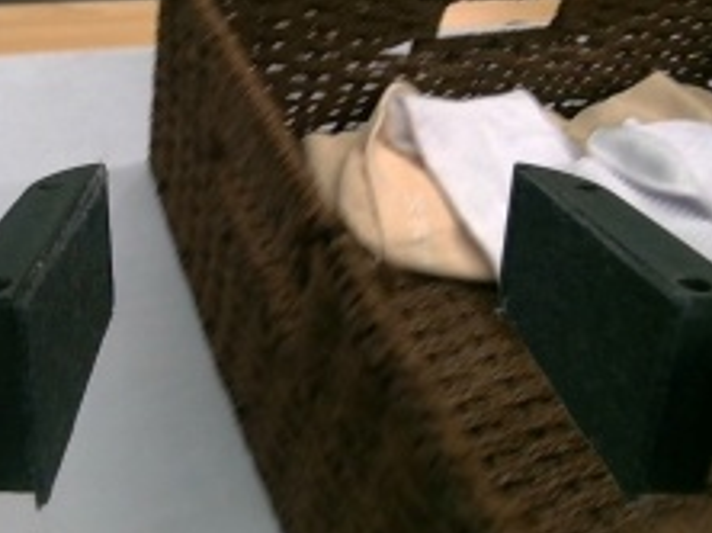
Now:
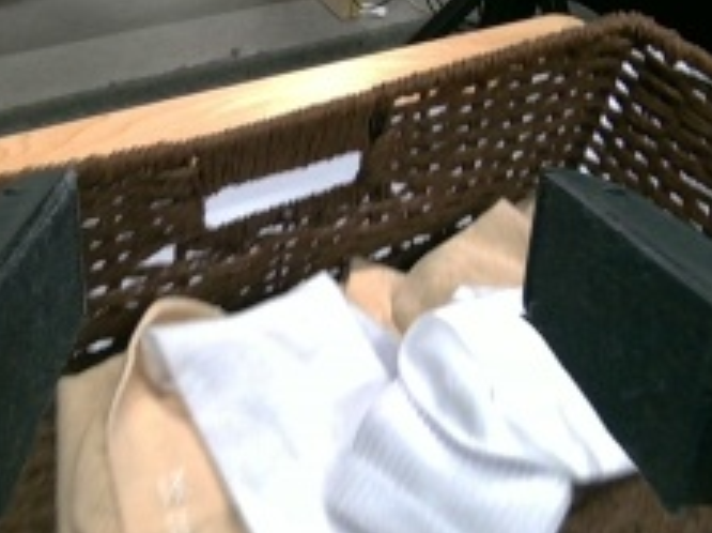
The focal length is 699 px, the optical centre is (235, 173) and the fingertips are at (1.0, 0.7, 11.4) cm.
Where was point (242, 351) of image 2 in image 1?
[465, 122]
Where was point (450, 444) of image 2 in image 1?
[642, 190]
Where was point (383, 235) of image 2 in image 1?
[561, 78]
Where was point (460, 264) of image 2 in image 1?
[621, 112]
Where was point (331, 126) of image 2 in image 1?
out of view
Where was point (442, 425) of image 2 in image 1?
[634, 179]
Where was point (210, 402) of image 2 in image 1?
[441, 152]
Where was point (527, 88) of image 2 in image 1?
out of view
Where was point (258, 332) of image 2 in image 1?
[477, 113]
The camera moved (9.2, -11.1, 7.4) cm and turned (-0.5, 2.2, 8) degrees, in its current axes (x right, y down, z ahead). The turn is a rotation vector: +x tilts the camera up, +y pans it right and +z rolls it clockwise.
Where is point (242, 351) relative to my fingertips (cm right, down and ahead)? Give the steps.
Same point in image 1: (465, 122)
Lens distortion: small
With the camera's turn undone = (465, 122) rotated by (0.5, -2.2, -8) degrees = (426, 87)
Shift in y = 87 - 351 = -264 px
Pixels from centre = 87 - 173 = -86 px
Depth = (focal length × move down - pixels from centre × move ahead) / shift = (699 × (-11.1) - (-86) × 7.4) / (-264) = (-7758.9 - (-636.4)) / (-264) = -7122.5 / (-264) = 27.0 cm
Right of the camera = (x - centre x) × depth / focal length = (242 - 235) × 27.0 / 699 = 0.3 cm
Down from the camera = (y - centre y) × depth / focal length = (351 - 173) × 27.0 / 699 = 6.9 cm
Offset = (right, down, depth) - fingertips = (0.3, 6.9, 27.0) - (1.0, 0.7, 11.4) = (-0.7, 6.2, 15.6) cm
Between the fingers? no
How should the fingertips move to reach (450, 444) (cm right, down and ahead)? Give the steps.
Same point in image 1: (642, 190)
Lens distortion: small
With the camera's turn undone = (642, 190) rotated by (0.5, -2.2, -8) degrees = (605, 130)
Shift in y = 130 - 444 = -314 px
Pixels from centre = 130 - 173 = -43 px
Depth = (focal length × move down - pixels from centre × move ahead) / shift = (699 × (-11.1) - (-43) × 7.4) / (-314) = (-7758.9 - (-318.2)) / (-314) = -7440.7 / (-314) = 23.7 cm
Right of the camera = (x - centre x) × depth / focal length = (450 - 235) × 23.7 / 699 = 7.3 cm
Down from the camera = (y - centre y) × depth / focal length = (444 - 173) × 23.7 / 699 = 9.2 cm
Offset = (right, down, depth) - fingertips = (7.3, 9.2, 23.7) - (1.0, 0.7, 11.4) = (6.3, 8.5, 12.3) cm
Between the fingers? no
